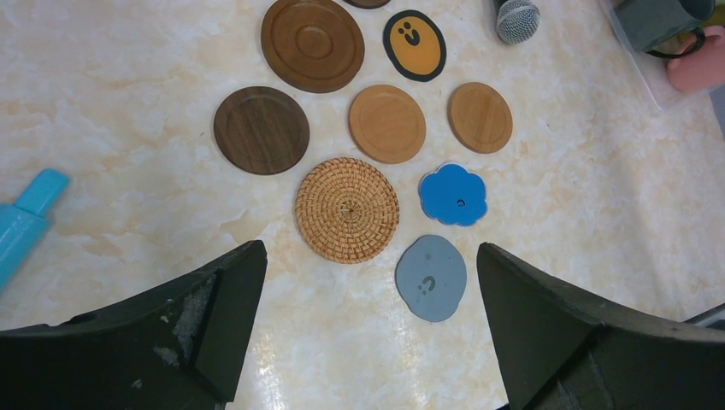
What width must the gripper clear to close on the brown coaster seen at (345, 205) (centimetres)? ~10.5cm
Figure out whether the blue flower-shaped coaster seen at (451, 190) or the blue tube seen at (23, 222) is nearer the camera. the blue tube
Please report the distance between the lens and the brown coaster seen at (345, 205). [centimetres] ~37.2cm
